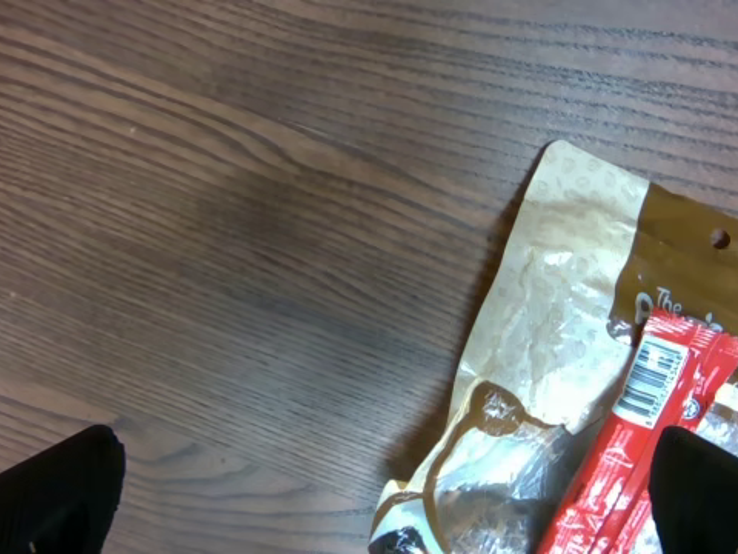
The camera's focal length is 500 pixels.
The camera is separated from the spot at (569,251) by eight inches.
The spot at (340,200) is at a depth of eight inches.
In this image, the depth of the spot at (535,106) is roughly eight inches.
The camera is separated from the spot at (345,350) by nine inches.
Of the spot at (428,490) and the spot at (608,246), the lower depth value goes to the spot at (608,246).
